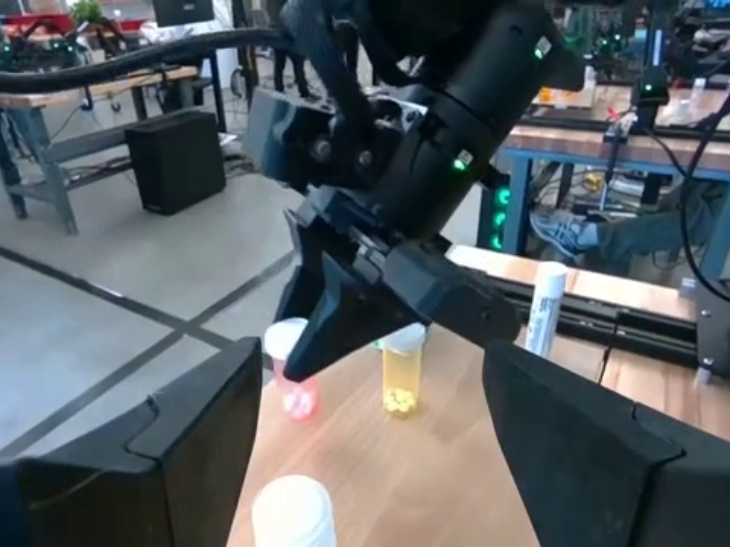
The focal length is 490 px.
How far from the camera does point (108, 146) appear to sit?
3.331 m

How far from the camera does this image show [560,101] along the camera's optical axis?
1.975 metres

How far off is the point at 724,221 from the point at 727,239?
53mm

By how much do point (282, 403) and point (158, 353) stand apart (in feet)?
6.079

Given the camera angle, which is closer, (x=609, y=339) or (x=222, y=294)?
(x=609, y=339)

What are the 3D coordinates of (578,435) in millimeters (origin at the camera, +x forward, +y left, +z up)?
(75, -32, -24)

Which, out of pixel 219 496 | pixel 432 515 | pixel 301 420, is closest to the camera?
pixel 219 496

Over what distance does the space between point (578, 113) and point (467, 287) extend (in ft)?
6.173

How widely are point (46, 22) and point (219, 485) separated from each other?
4.183 metres

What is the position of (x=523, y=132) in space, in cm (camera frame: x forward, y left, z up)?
(169.7, -53.4, 47.5)

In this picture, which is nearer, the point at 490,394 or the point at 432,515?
the point at 490,394

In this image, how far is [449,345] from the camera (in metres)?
0.381

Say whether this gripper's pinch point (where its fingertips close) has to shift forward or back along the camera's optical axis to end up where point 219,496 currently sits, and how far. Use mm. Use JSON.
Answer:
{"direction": "back", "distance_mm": 34}

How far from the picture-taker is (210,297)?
2375 millimetres

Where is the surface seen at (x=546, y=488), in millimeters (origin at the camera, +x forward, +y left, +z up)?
(84, -31, -36)

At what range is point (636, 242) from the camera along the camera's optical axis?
81.24 inches

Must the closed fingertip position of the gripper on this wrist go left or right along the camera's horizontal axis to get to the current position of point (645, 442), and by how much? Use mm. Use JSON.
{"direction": "right", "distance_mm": 32}

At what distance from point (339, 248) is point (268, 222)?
9.908 feet

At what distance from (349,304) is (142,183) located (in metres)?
3.521

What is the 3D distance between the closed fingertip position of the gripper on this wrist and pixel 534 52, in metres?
0.180

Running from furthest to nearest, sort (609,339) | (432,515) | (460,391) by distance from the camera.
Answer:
(609,339) > (460,391) > (432,515)

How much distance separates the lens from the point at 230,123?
4801 mm

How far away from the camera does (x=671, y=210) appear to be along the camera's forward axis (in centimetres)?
204.5

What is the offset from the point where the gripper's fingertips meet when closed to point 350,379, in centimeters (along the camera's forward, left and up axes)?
(24.0, 1.5, -5.5)

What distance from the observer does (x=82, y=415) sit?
65.64 inches

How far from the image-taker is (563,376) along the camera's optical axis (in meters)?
0.088

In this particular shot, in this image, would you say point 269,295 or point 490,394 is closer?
point 490,394
